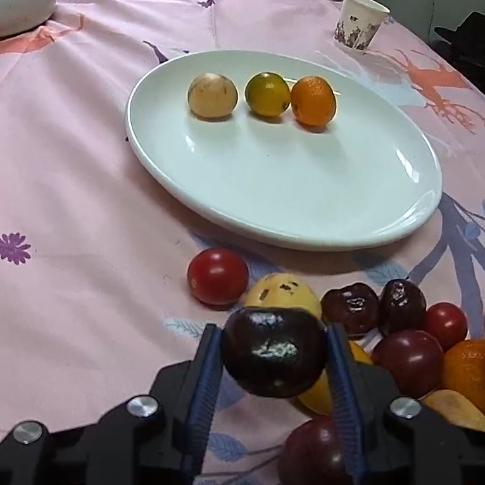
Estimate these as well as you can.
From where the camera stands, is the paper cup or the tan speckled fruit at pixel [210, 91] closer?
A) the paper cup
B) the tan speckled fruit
B

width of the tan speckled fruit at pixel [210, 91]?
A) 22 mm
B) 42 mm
B

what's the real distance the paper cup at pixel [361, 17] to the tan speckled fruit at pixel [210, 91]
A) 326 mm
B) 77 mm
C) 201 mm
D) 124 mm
A

